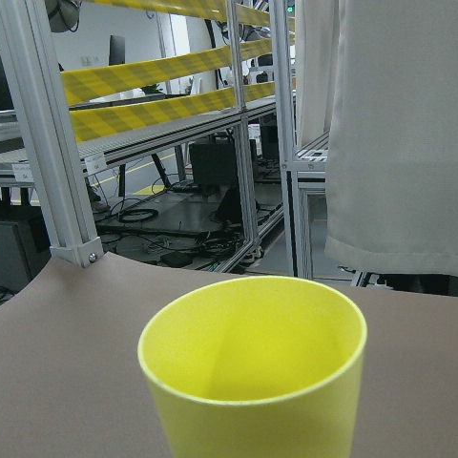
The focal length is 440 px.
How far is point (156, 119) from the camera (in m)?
1.561
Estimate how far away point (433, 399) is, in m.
0.244
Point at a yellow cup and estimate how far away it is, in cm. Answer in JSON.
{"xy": [268, 403], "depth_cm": 12.8}
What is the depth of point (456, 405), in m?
0.238
